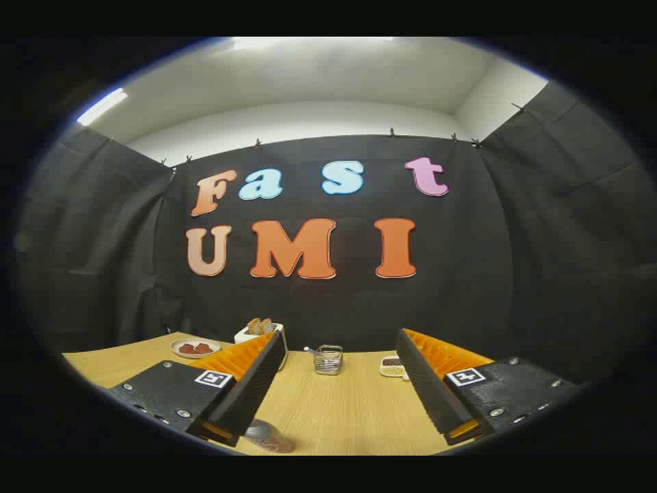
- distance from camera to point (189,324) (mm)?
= 957
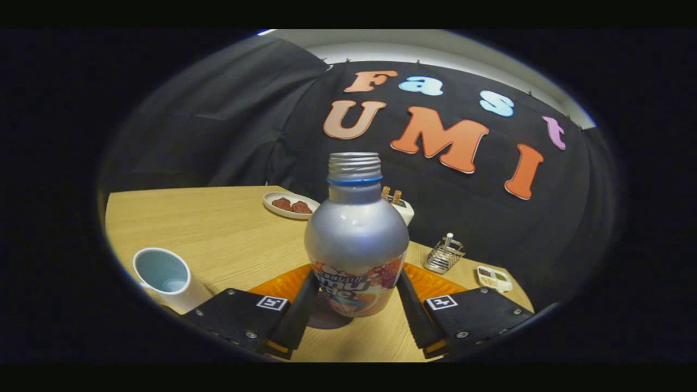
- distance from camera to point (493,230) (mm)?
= 575
